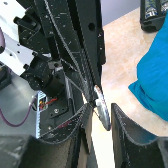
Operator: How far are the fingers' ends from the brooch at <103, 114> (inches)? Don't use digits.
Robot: One inch.
